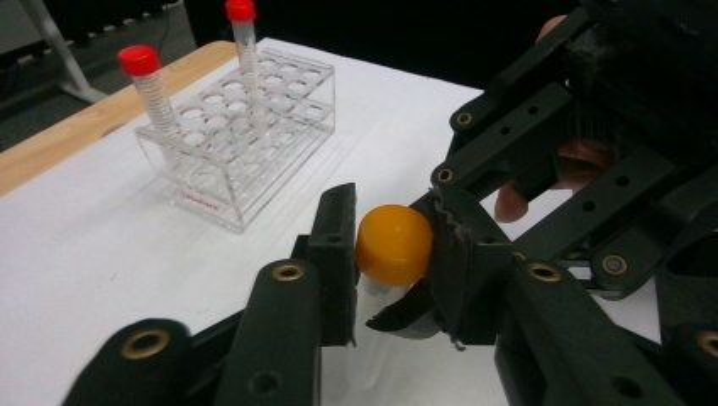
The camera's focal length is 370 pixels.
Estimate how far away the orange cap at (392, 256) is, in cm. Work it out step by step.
Physical span: about 2.3 cm
Edge pixels: (388, 287), (400, 205)
Span in the image = sqrt((400 - 388)^2 + (287 - 205)^2) = 83 px
Depth = focal length * physical span / span in the image = 370 * 2.3 / 83 = 10.3 cm
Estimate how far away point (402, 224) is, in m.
0.10
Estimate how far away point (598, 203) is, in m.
0.10
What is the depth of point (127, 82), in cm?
160.8
